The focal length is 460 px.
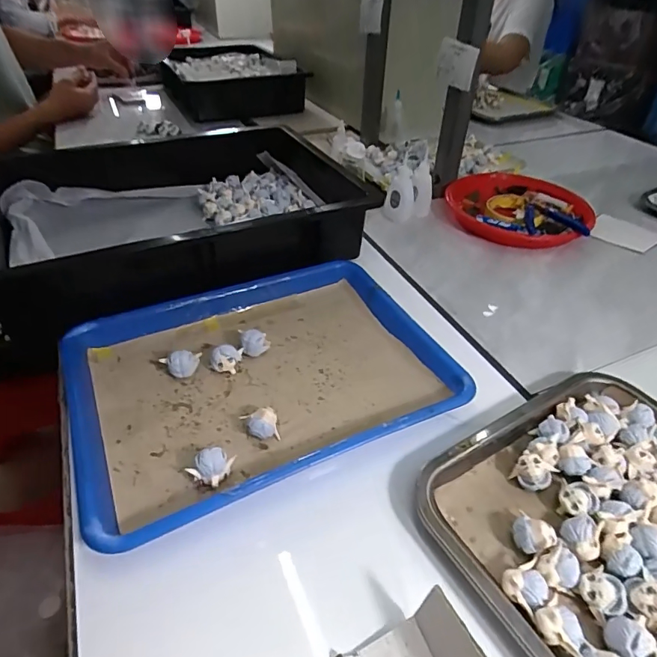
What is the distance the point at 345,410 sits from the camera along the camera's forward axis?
0.412 meters

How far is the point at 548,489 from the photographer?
35.3 centimetres

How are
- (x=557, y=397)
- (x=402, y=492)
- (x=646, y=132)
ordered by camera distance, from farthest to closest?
(x=646, y=132)
(x=557, y=397)
(x=402, y=492)

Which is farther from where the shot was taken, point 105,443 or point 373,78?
point 373,78

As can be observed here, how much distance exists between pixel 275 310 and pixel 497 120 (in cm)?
86.8

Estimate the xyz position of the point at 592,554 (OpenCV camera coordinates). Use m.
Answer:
(0.177, 0.151, 0.306)

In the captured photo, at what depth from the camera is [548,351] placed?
477 millimetres

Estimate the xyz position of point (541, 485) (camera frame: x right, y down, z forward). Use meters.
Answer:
(0.159, 0.117, 0.341)

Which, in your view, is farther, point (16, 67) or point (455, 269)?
point (16, 67)

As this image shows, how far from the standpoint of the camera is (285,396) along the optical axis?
1.400 feet

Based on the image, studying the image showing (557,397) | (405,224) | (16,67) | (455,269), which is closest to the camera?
(557,397)

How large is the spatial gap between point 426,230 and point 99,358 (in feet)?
1.564

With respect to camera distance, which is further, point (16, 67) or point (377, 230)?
point (16, 67)

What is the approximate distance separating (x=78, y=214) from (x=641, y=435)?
0.845 meters

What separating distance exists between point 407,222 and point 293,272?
228 mm

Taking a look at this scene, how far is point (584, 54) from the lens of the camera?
1710 mm

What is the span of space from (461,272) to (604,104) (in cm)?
176.4

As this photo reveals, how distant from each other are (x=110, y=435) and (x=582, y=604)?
1.234 ft

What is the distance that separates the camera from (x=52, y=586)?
843 millimetres

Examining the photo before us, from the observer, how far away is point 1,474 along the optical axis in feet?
4.639

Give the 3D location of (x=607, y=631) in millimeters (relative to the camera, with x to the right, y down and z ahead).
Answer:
(169, 183, 276)

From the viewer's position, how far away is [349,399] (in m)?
0.419

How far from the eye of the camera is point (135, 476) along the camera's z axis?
364mm
